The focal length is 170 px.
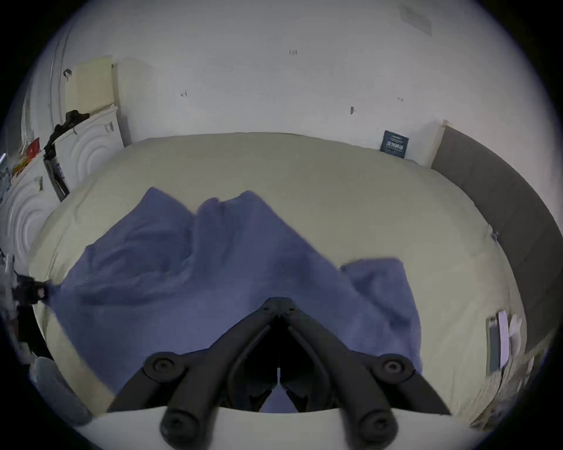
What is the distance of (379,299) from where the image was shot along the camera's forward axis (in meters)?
0.192

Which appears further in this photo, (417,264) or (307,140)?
(307,140)

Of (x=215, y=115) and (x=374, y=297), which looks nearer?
(x=374, y=297)

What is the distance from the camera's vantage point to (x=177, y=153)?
0.549 metres

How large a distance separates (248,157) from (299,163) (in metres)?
0.164

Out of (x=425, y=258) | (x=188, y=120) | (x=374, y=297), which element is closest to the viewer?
(x=374, y=297)

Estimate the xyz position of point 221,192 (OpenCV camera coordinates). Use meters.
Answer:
(-0.132, -0.073, 0.347)

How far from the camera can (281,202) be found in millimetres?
329

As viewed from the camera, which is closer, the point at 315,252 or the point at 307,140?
the point at 315,252

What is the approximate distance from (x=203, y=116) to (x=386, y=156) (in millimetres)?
1074

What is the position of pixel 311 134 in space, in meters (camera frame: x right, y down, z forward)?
(0.165, -0.501, 0.823)

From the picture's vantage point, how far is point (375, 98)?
0.622 metres

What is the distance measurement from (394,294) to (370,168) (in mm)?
471

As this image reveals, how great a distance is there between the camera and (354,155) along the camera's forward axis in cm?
62.1

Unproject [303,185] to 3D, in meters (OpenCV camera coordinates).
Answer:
(0.052, -0.096, 0.388)

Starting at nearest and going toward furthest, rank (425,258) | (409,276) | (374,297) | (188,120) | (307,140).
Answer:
(374,297), (409,276), (425,258), (307,140), (188,120)

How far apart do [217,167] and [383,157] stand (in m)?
0.755

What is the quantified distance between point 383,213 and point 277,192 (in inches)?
9.55

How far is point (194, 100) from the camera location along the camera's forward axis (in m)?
0.718

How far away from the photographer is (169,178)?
393 millimetres

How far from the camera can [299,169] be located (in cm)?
45.0

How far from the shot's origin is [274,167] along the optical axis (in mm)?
453

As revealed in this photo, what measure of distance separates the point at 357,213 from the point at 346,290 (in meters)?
0.180
